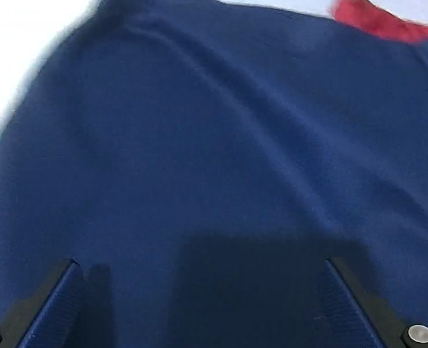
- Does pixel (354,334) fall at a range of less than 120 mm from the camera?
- yes
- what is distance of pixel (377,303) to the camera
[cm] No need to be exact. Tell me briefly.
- The distance between the lens and pixel (377,303) is 8 cm.
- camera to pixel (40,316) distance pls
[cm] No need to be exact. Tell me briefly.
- Pixel (40,316) has a depth from the camera of 8 cm.
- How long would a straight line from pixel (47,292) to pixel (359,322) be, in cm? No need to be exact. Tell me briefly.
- The distance of pixel (47,292) from pixel (359,322) is about 8 cm.
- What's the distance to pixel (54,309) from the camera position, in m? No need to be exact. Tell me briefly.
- In camera coordinates, pixel (54,309) has a depth of 0.09 m.
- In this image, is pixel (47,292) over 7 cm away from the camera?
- yes
